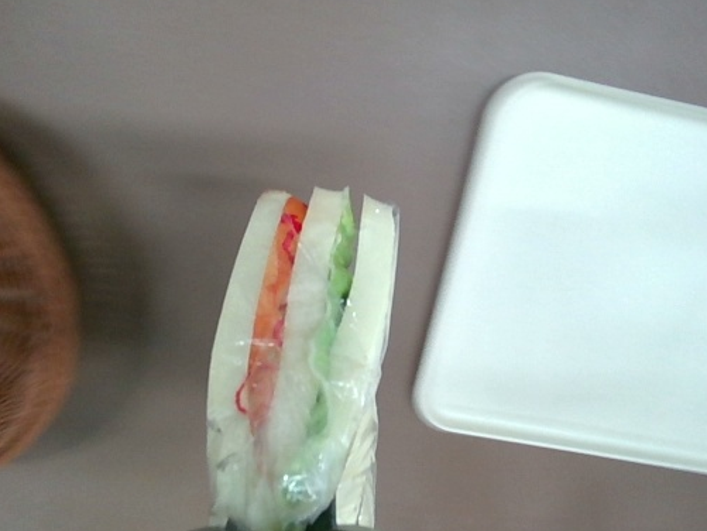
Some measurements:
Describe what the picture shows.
A layered item in clear wrap is seen from above over a grey-brown surface, with a pale rectangular tray on the right and part of a round brown object on the left.
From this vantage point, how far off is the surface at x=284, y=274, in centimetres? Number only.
15.4
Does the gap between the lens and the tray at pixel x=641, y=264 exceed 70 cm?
no
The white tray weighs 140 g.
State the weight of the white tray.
140 g
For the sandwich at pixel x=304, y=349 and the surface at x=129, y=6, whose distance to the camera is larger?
surface at x=129, y=6
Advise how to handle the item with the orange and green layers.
Hold it gently so the soft layers don't get squashed.
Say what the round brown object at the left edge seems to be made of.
Probably wood
